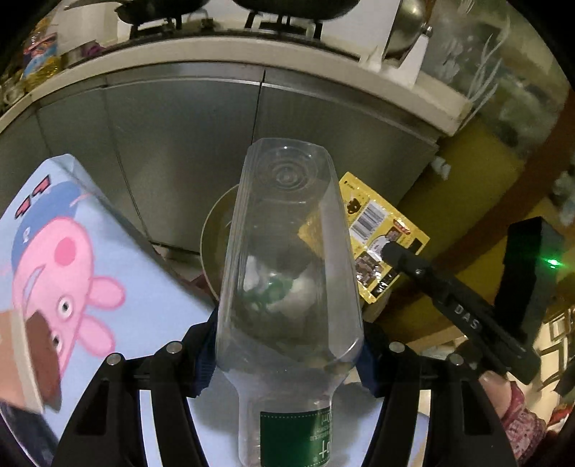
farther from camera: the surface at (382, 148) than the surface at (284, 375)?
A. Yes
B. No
A
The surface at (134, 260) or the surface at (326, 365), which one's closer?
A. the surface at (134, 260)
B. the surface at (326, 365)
B
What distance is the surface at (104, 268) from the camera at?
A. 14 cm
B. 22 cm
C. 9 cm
A
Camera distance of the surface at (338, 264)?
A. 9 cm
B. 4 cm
A
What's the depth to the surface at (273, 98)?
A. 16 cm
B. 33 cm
B
